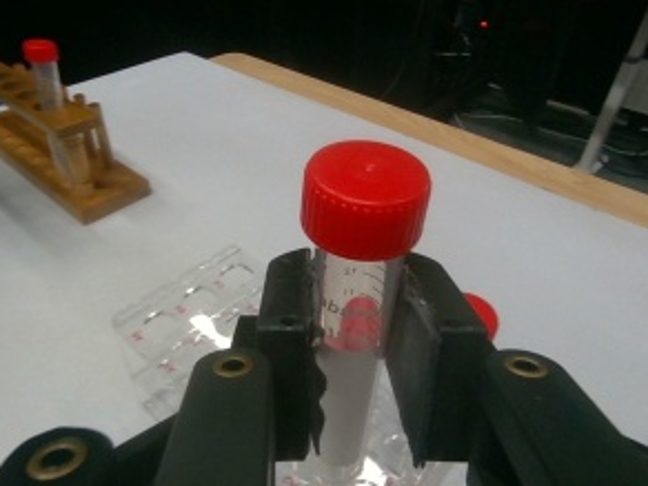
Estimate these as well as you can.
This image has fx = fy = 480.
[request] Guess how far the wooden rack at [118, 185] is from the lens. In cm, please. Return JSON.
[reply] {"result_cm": 41.8}
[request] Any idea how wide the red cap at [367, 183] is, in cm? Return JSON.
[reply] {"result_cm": 1.8}
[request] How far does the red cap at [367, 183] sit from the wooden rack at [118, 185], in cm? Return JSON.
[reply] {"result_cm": 39.2}
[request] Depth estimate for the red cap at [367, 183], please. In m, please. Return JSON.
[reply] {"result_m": 0.070}
